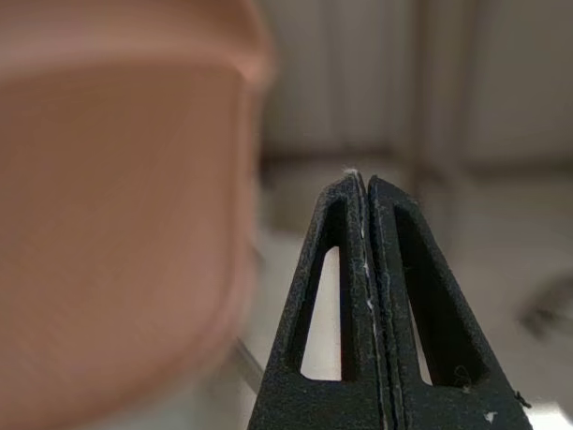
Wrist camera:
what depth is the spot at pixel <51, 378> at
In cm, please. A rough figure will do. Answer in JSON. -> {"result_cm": 45}
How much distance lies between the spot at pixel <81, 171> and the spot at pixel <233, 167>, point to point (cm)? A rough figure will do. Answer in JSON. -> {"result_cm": 13}
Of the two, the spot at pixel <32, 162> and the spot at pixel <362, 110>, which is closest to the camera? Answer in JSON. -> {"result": "spot at pixel <32, 162>"}
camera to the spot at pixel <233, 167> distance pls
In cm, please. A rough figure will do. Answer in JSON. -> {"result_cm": 52}
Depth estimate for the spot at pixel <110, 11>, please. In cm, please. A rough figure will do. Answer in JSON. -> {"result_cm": 59}
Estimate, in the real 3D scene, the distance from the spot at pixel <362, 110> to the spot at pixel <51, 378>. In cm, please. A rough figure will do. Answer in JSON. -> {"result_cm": 62}
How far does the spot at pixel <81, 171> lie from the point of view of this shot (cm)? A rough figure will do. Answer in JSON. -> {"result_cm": 54}
